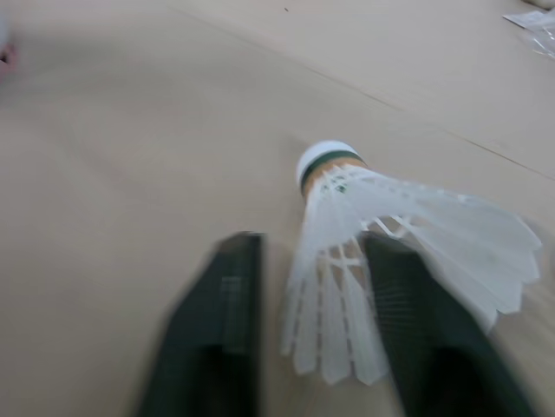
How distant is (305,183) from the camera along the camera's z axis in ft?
0.414

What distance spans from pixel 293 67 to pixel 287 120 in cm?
6.0

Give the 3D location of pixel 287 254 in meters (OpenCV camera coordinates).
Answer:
(0.003, 0.015, 0.116)

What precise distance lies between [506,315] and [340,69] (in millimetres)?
172

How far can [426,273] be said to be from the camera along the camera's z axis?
0.071 meters

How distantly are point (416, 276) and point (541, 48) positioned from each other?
1.120 ft

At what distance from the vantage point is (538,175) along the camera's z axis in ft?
0.570

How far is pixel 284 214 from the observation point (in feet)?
0.433

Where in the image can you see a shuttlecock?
(347, 216)

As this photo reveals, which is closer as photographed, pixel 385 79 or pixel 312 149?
pixel 312 149

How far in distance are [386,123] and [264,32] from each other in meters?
0.117

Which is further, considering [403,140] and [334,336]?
[403,140]

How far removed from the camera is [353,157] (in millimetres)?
129

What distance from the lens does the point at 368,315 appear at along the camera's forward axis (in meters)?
0.091

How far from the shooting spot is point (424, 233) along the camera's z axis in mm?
120

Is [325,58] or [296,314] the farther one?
[325,58]

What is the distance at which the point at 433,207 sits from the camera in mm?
131

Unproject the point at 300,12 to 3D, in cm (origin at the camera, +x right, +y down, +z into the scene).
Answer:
(1.7, -15.8, 27.1)
